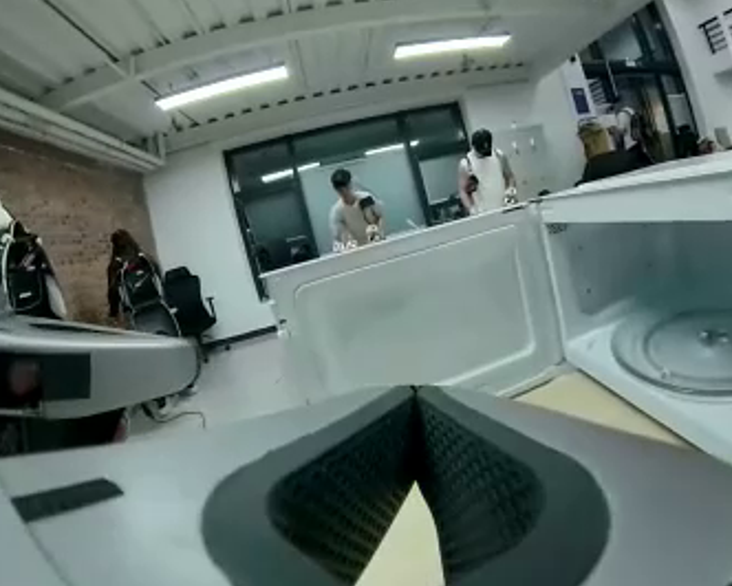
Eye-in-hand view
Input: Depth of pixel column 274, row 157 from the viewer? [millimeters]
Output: 4167
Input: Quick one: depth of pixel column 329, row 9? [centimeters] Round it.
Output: 213
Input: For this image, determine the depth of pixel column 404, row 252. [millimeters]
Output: 408
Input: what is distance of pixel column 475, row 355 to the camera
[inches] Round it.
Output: 17
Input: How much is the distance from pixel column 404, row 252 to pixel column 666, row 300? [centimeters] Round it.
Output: 39
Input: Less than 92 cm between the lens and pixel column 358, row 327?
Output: Yes.
